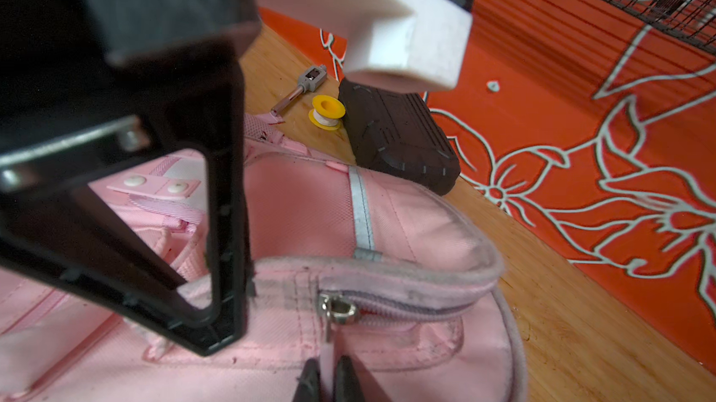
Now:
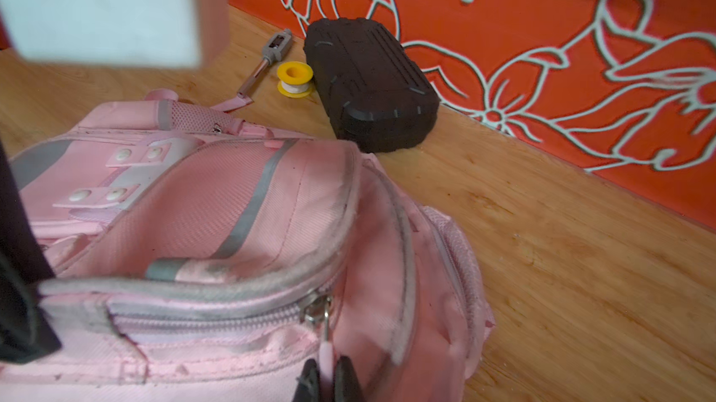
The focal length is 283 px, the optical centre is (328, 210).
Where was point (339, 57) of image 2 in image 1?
[376, 105]
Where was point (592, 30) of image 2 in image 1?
[594, 143]
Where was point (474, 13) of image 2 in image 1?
[496, 101]
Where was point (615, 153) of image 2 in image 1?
[596, 252]
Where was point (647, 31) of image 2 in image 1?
[637, 157]
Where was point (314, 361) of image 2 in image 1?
moved
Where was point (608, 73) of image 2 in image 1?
[601, 182]
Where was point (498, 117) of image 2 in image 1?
[499, 195]
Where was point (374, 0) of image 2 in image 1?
hidden
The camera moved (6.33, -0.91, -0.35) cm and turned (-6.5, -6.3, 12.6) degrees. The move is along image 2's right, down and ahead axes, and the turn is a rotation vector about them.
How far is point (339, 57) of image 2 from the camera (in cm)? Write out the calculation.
Match in image 1: (376, 105)
Lens distortion: small, but non-square pixels can throw off triangulation
Depth by eye ≈ 40.6 cm
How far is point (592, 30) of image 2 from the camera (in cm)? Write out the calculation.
Match in image 1: (594, 143)
Lens distortion: small, but non-square pixels can throw off triangulation
Depth by eye ≈ 35.1 cm
